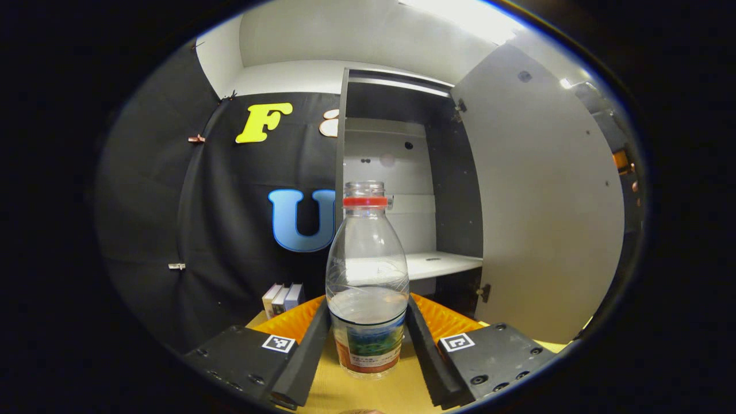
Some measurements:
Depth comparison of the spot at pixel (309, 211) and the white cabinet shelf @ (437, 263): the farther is the spot at pixel (309, 211).
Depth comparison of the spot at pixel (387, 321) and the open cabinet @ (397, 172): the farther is the open cabinet @ (397, 172).
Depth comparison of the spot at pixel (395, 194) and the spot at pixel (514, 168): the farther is the spot at pixel (395, 194).
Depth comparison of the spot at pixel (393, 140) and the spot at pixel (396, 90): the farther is the spot at pixel (393, 140).
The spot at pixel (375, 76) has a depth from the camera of 17 inches.
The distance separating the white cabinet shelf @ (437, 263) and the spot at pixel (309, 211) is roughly 22 inches.
